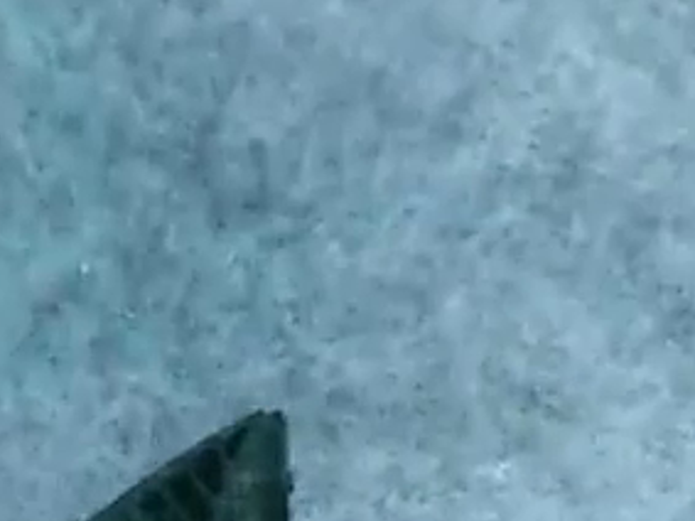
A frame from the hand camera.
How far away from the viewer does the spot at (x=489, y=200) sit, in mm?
128 millimeters.
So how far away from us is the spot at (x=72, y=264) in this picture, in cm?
Roughly 12.8 centimeters.
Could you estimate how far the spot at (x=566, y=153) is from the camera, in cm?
12.8 centimeters or so.
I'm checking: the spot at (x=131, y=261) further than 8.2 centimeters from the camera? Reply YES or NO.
YES
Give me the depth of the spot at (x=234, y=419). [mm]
That's 130 millimeters.
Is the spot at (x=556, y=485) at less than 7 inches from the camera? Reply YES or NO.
YES
